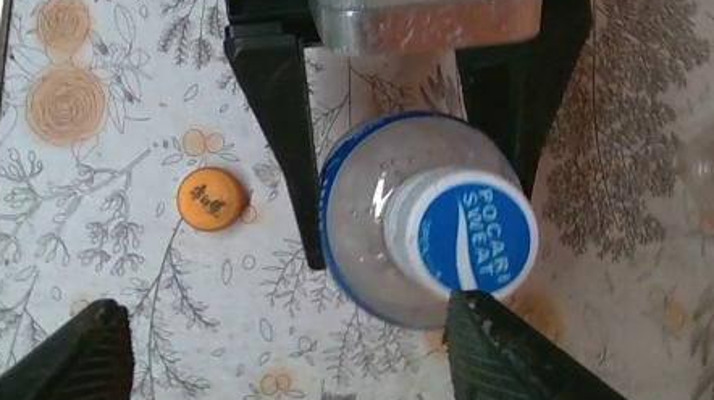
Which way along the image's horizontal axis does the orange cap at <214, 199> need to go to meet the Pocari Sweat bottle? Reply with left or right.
right
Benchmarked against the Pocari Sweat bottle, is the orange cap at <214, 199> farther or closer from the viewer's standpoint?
farther
